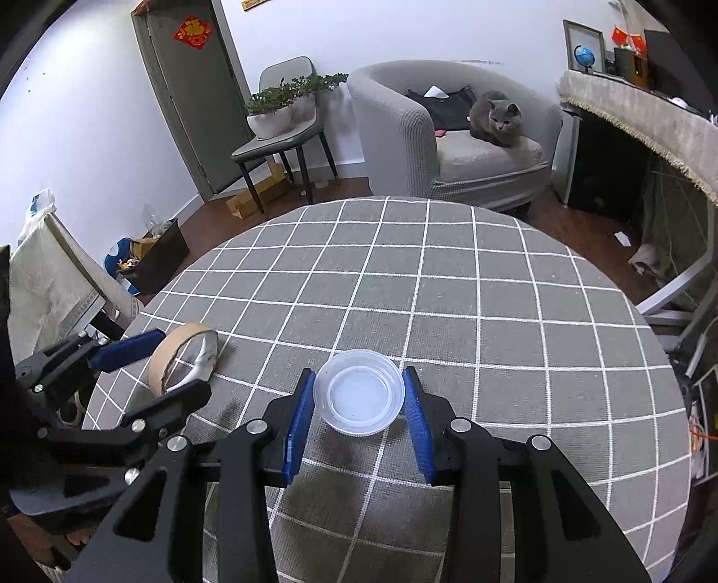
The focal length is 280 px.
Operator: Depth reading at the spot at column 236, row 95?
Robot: 1805 millimeters.
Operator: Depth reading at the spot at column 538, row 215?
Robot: 1018 millimeters.
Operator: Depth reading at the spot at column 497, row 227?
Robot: 201 millimeters.
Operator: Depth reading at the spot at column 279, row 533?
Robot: 92 millimeters.
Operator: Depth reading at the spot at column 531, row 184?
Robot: 808 millimeters.
